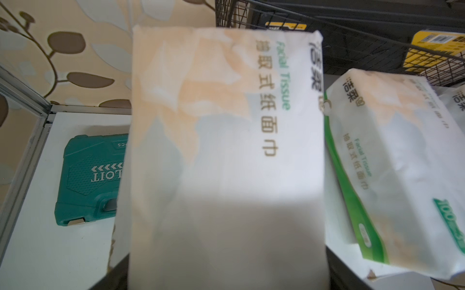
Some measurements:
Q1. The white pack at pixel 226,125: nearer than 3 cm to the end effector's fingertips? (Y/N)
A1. N

